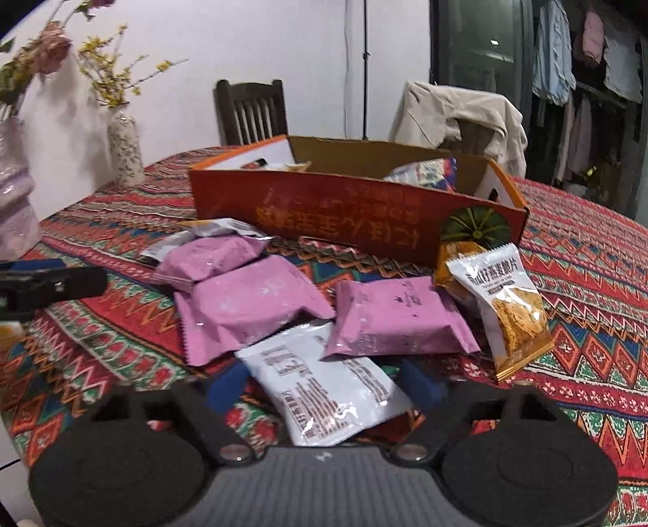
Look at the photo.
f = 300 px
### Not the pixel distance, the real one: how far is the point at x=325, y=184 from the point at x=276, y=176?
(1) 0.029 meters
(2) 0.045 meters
2

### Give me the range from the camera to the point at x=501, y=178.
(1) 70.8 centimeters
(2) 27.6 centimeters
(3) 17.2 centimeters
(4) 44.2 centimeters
2

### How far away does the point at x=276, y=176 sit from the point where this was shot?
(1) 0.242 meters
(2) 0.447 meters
1

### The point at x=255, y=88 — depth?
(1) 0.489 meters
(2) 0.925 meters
2

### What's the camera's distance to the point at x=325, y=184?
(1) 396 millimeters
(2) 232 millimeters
2

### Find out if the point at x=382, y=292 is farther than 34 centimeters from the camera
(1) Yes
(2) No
2

